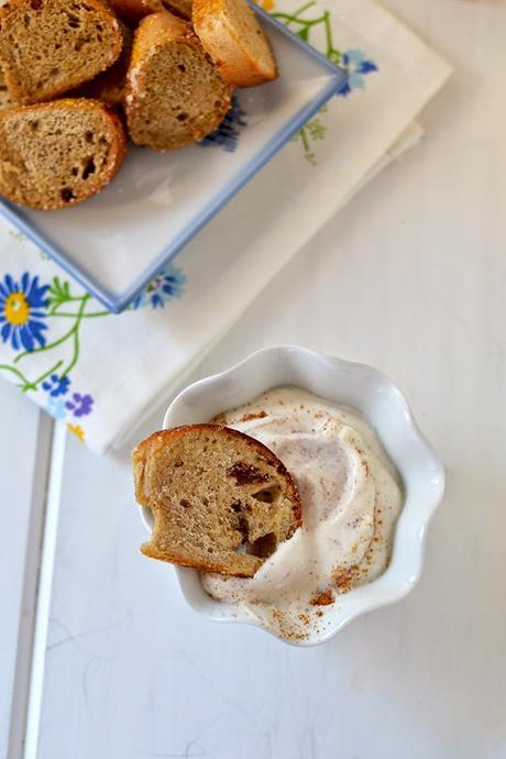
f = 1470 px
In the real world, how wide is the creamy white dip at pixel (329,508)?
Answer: 0.068 m.
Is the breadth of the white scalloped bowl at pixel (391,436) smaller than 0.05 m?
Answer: No.
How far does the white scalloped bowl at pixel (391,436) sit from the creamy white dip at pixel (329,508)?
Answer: 0.037 m.
